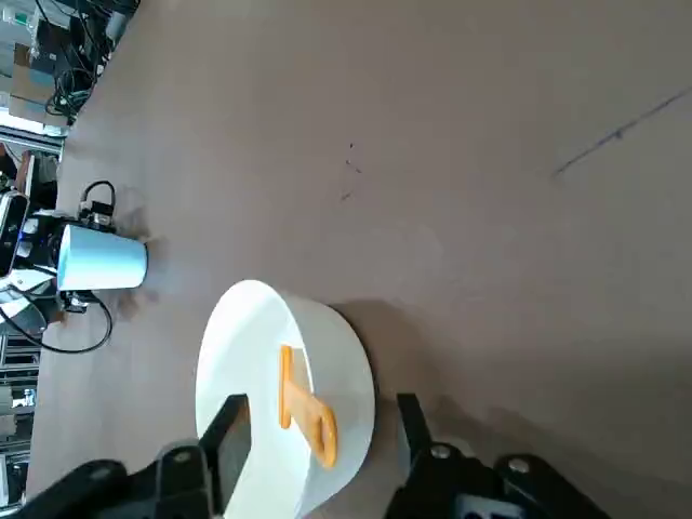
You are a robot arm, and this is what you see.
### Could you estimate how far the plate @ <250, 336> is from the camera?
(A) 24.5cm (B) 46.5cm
(A)

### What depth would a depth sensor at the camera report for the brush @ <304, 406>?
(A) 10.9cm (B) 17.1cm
(B)

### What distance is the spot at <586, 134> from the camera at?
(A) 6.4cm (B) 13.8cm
(B)

